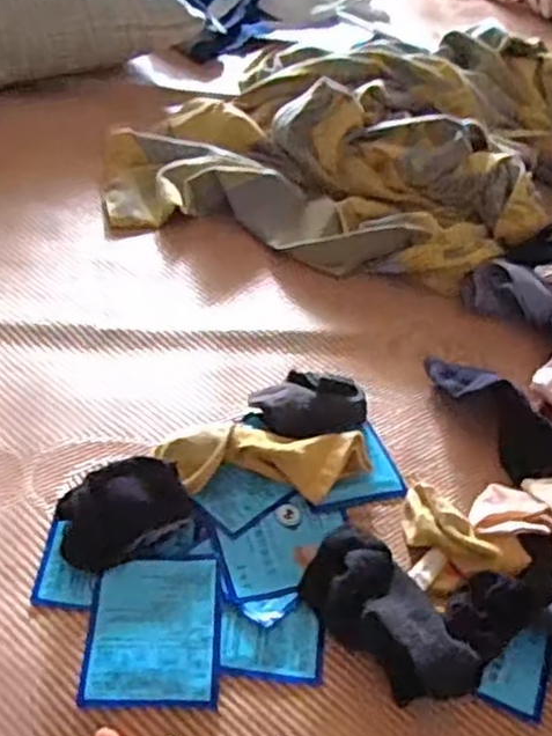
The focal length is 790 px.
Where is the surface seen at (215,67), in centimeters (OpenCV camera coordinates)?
(-9.0, -45.3, 121.5)

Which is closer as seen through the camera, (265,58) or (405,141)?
(405,141)

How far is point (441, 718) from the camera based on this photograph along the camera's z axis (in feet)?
1.661

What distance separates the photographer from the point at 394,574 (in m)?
0.558

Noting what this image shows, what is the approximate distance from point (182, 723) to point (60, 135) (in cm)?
78.5

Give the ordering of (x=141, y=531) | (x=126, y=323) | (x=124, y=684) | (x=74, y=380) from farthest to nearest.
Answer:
(x=126, y=323) > (x=74, y=380) > (x=141, y=531) > (x=124, y=684)

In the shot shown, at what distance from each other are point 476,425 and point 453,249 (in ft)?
0.698

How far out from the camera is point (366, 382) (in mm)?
745

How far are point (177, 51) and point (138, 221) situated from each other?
17.02 inches

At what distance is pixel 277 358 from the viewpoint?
744mm

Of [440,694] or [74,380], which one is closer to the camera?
[440,694]

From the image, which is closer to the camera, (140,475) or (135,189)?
(140,475)

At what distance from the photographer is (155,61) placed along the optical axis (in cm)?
115.6

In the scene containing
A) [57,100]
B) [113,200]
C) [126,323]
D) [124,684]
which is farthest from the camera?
[57,100]

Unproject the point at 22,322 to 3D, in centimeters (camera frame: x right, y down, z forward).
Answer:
(-23.1, -4.1, 73.3)

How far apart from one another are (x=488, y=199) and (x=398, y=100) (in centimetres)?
18.4

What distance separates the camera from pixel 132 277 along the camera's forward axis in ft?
2.676

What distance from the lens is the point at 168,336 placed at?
742 mm

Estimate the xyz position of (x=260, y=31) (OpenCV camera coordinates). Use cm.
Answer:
(-2.2, -51.6, 123.6)

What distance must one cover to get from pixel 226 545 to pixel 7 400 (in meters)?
0.229

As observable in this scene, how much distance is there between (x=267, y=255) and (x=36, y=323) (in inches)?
9.98

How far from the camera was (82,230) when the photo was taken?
853mm

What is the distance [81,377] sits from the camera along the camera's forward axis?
694mm
